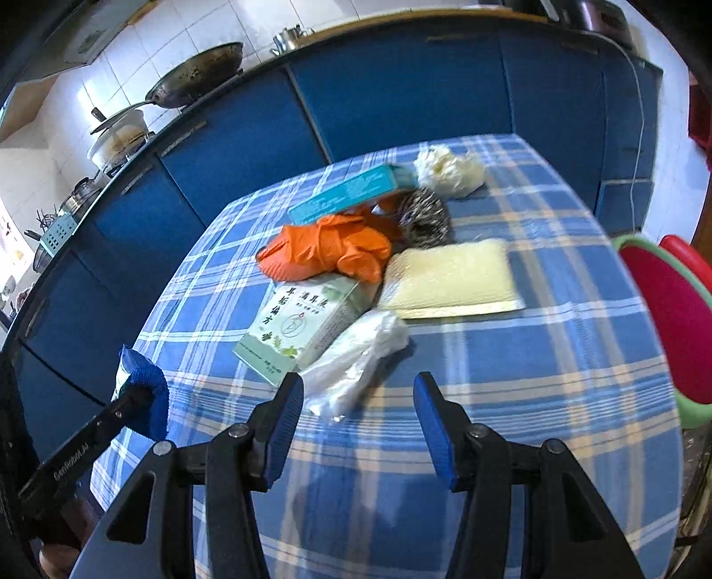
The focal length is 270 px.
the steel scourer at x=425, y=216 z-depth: 183 mm
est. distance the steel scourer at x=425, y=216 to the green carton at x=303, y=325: 113 mm
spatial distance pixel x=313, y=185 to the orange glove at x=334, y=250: 261 mm
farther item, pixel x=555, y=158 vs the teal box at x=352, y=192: Pixel x=555, y=158
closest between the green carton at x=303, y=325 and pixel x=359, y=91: The green carton at x=303, y=325
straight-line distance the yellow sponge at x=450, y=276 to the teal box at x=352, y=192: 84 mm
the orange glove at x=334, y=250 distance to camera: 167 mm
